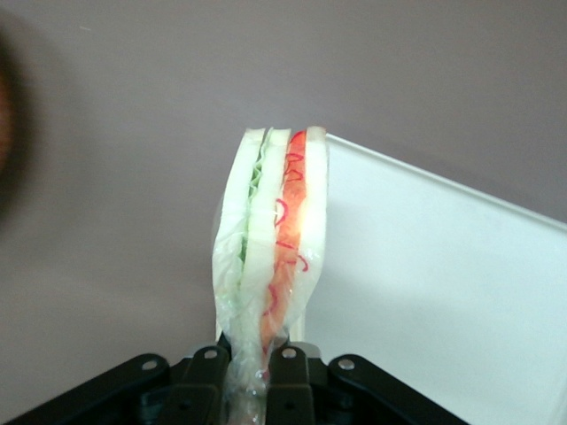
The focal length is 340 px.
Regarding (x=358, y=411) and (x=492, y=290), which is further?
(x=492, y=290)

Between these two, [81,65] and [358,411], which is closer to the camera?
[358,411]

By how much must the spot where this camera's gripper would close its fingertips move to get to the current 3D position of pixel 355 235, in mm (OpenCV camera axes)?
(84, -34, 189)

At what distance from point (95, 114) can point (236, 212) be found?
27.7 centimetres

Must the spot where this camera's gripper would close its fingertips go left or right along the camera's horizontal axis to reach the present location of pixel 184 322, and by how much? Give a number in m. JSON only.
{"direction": "left", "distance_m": 0.095}

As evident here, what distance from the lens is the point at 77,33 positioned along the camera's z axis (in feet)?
1.14

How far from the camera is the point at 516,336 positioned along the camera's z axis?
1.172ft

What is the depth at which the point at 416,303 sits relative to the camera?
0.36 metres

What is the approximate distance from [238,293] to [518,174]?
1.118 feet

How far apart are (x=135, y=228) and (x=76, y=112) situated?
0.13 meters

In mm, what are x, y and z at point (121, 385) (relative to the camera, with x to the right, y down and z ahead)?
(-47, 49, 99)

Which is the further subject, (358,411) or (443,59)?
(443,59)

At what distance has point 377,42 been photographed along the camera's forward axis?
1.132 feet

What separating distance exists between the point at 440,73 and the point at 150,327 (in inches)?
15.71

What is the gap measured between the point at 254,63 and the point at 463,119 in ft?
0.72

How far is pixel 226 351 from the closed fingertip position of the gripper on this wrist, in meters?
0.04

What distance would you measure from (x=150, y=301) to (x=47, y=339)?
4.68 inches

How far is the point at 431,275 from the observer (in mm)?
355

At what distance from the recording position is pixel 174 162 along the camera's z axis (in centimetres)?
35.4

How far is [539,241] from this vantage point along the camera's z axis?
352 mm

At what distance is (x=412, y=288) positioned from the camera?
356 mm

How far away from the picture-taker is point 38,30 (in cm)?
34.7

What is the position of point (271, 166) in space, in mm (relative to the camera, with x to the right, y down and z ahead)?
(-8, -26, 180)

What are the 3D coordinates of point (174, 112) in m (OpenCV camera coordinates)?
(-0.115, -0.107, 0.351)

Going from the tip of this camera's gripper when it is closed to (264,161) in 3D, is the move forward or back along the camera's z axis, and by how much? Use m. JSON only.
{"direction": "forward", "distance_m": 0.020}
